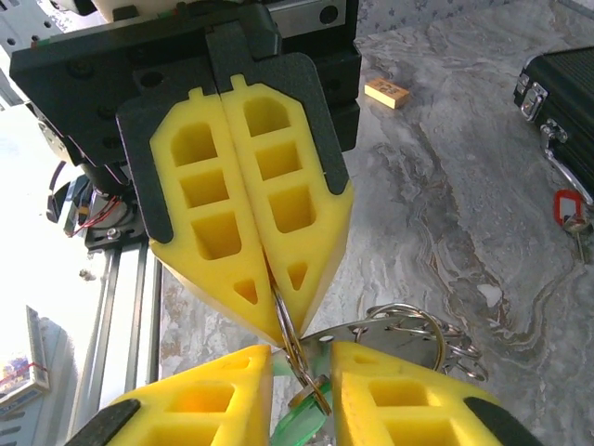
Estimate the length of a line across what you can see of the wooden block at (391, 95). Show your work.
True size ≈ 6.3 cm
Endpoints: (367, 83), (405, 102)
Apparent size = sqrt((405 - 367)^2 + (102 - 83)^2) = 42 px
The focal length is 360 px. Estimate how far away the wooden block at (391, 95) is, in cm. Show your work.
Depth = focal length * true size / apparent size = 360 * 6.3 / 42 = 54.0 cm
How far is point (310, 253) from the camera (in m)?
0.087
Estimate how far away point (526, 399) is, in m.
0.257
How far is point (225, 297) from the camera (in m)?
0.084
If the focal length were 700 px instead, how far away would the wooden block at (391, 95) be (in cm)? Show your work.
Depth = focal length * true size / apparent size = 700 * 6.3 / 42 = 105.0 cm
